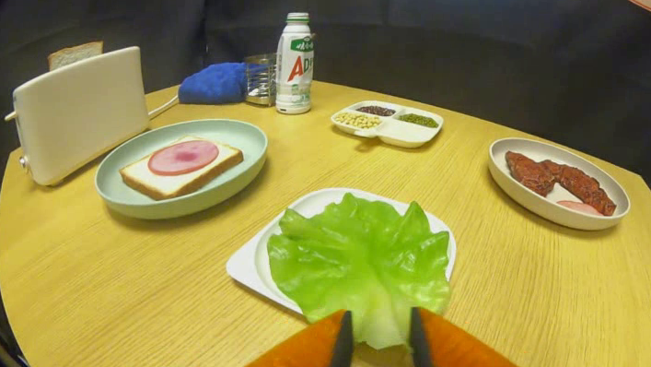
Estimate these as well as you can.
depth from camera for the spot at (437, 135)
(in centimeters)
46.2 cm
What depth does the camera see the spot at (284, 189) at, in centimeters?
31.8 cm
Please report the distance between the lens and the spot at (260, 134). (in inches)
14.4 in
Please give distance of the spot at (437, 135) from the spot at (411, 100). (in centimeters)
23.0 cm
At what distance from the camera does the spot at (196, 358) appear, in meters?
0.146 m
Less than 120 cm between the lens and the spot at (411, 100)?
yes
